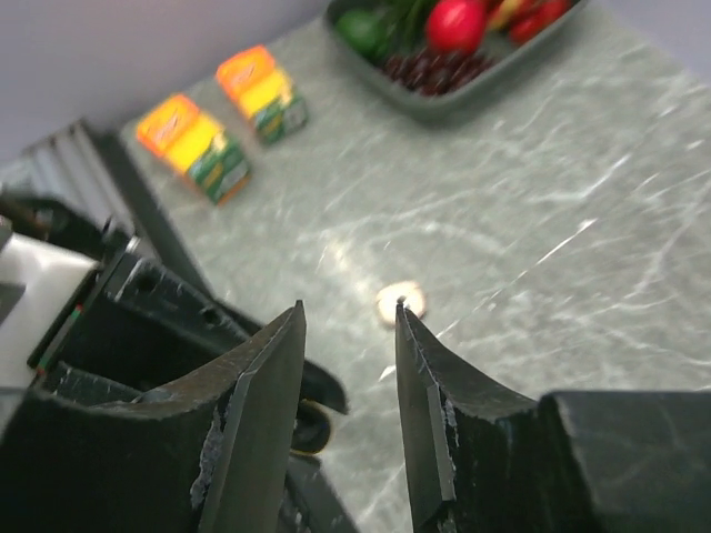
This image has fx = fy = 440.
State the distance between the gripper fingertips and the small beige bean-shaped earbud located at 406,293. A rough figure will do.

About 34 cm

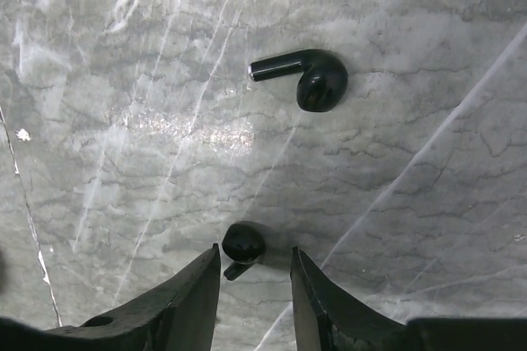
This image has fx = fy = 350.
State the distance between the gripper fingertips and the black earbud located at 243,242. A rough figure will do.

About 1 cm

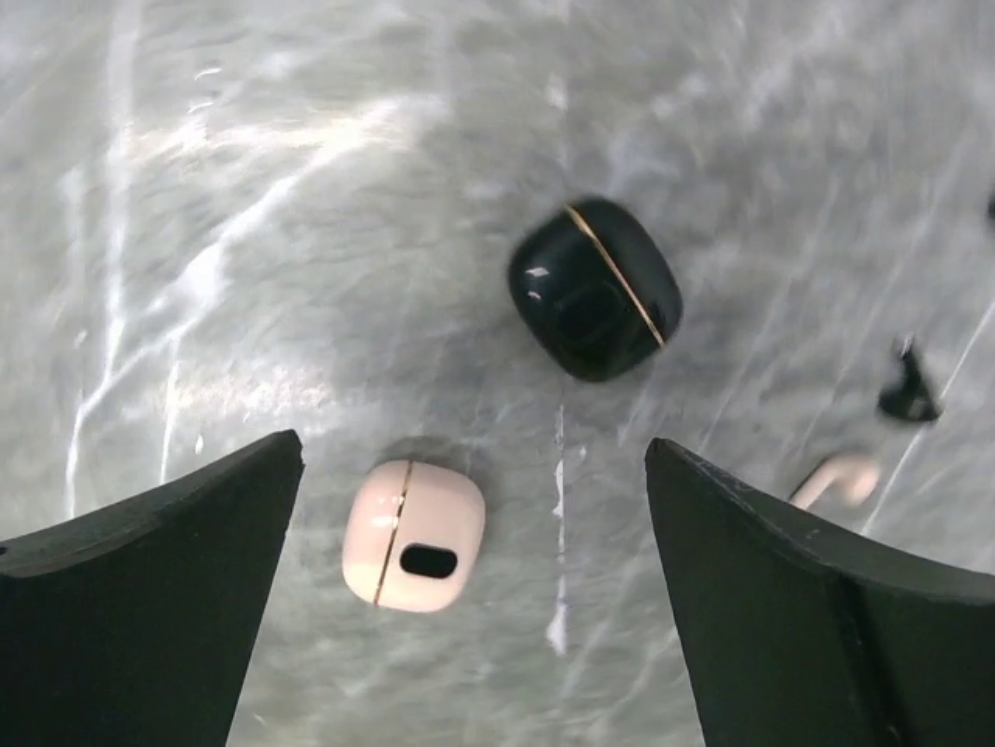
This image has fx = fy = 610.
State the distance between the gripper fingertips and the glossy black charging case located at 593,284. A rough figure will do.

About 6 cm

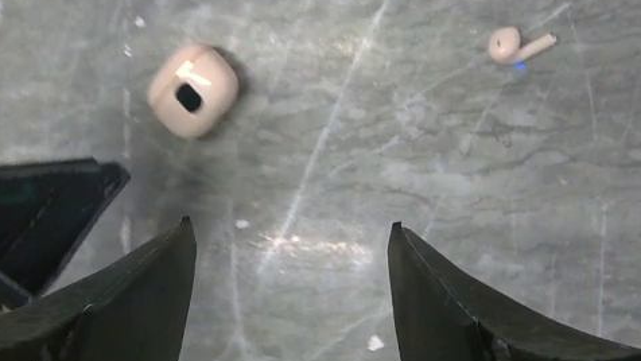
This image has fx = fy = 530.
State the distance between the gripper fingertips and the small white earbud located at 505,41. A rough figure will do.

About 17 cm

